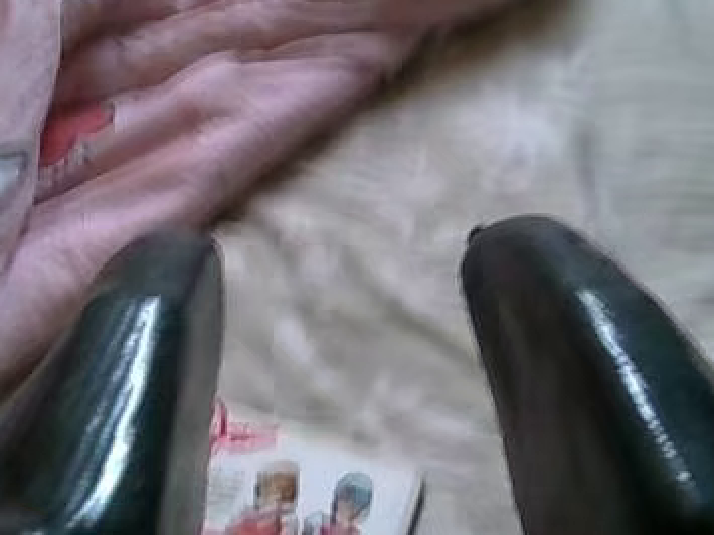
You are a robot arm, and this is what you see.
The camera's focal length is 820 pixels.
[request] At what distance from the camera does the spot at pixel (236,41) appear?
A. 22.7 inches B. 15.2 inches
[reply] A
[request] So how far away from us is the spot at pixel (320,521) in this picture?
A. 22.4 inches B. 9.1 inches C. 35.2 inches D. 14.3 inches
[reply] D
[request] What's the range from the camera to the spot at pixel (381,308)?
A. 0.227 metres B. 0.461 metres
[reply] B
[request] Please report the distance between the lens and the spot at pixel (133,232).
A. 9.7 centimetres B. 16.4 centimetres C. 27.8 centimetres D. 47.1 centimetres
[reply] D
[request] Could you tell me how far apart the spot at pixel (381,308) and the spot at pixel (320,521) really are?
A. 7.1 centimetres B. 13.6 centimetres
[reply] B
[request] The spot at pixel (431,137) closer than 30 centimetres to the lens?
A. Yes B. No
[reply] B
